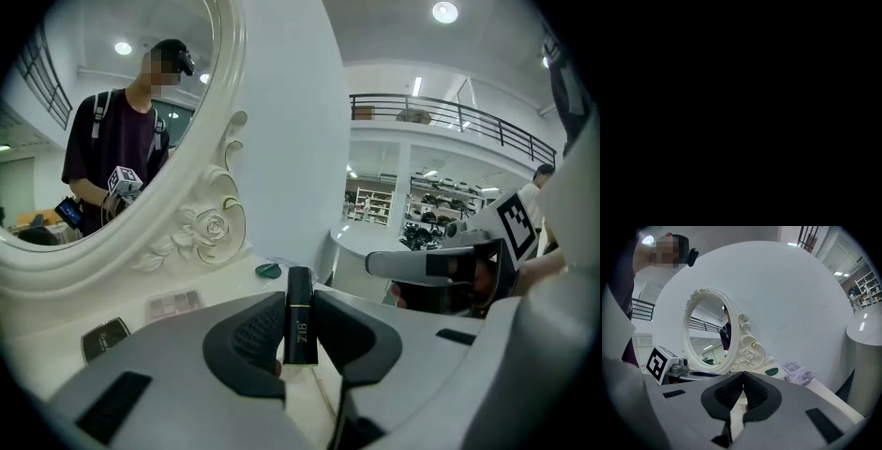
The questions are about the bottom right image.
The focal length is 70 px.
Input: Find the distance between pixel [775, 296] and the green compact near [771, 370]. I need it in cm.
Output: About 43.8 centimeters.
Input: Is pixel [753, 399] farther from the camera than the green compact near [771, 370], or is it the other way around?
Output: The green compact near [771, 370].
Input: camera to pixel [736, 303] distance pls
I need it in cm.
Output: About 40.9 centimeters.
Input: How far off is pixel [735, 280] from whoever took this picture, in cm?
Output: About 40.9 centimeters.
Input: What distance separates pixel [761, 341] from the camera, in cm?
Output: About 38.3 centimeters.
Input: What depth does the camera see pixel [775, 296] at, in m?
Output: About 0.366 meters.
